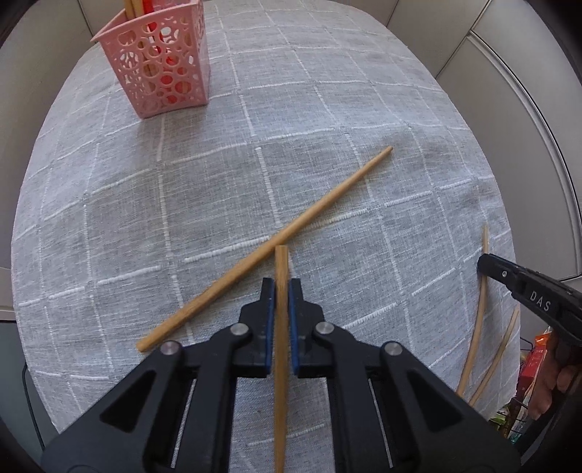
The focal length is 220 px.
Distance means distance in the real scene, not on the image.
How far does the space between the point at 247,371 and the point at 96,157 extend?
0.199 meters

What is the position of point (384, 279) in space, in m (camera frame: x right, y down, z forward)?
(0.070, 0.033, 0.138)

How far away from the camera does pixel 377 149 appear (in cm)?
16.1

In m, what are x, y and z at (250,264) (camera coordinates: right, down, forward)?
(-0.018, 0.020, 0.128)

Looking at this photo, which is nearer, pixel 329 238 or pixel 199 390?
pixel 199 390

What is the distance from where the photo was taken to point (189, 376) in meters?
0.063

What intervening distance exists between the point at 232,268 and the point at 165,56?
0.152 meters

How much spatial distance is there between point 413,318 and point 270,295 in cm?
11.1

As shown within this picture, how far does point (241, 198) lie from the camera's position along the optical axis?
140 millimetres

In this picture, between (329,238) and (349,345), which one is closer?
(349,345)

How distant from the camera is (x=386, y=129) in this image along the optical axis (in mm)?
169

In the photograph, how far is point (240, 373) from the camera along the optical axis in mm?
65

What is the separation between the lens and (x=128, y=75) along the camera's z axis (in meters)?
0.105

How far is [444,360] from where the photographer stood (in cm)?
12.6

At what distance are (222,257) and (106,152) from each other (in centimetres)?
14.1

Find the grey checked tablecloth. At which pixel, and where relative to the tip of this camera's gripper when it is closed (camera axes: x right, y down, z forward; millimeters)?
(327, 109), offset (40, -139, 40)

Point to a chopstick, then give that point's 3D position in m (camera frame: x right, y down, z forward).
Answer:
[280, 349], at (0.000, 0.063, 0.107)

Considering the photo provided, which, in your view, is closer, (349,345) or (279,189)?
(349,345)

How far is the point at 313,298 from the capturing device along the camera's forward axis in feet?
0.427
